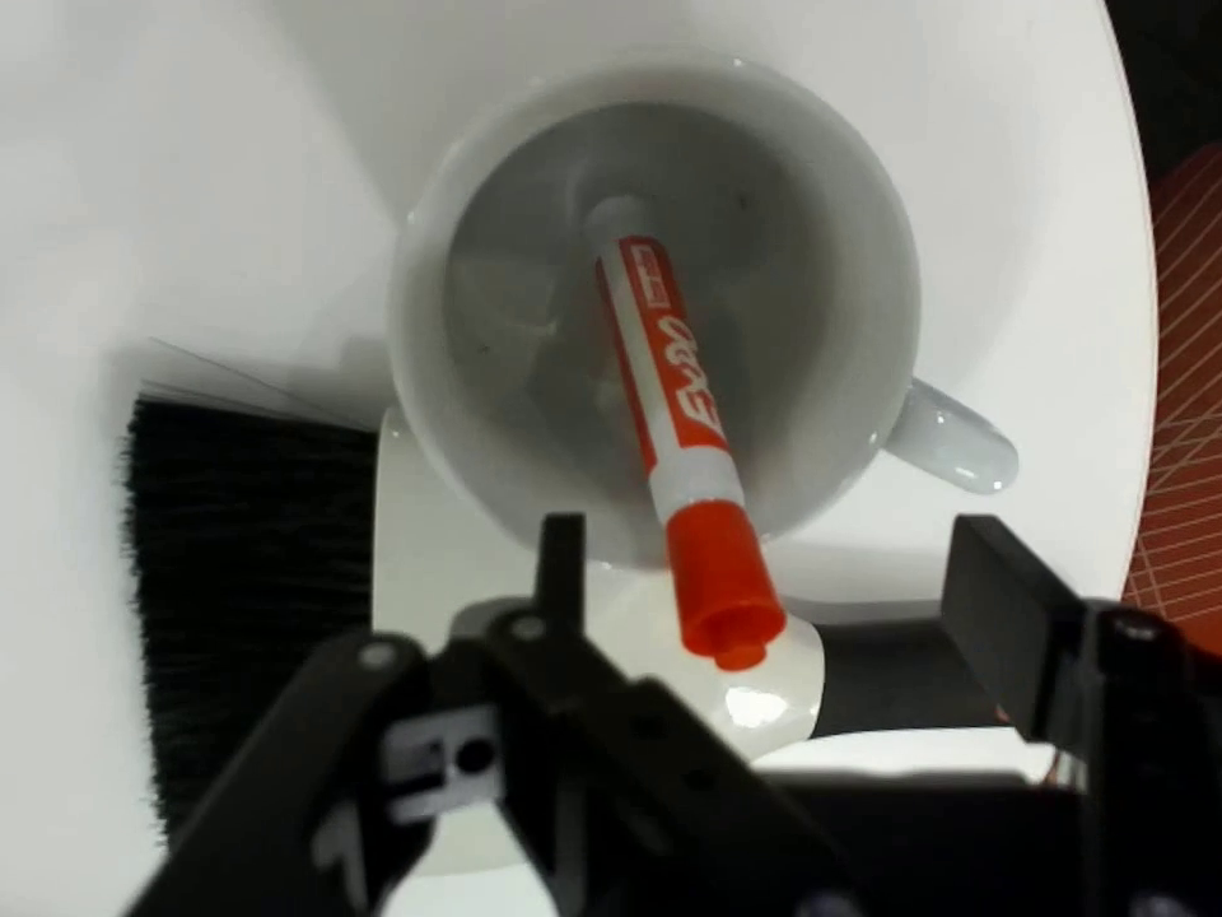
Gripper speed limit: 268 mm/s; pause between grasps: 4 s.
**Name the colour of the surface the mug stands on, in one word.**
White

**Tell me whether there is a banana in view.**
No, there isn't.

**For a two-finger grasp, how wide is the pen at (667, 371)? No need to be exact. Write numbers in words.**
Seventeen millimetres.

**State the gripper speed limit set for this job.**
The gripper speed limit is 268 mm/s.

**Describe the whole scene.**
A white mug stands on a white surface with a red and white Expo marker leaning inside it. Beside it lies a brush with black bristles and a pale body, and the dark gripper fingers reach in from the bottom of the view. A red area with pale lines shows at the right edge.

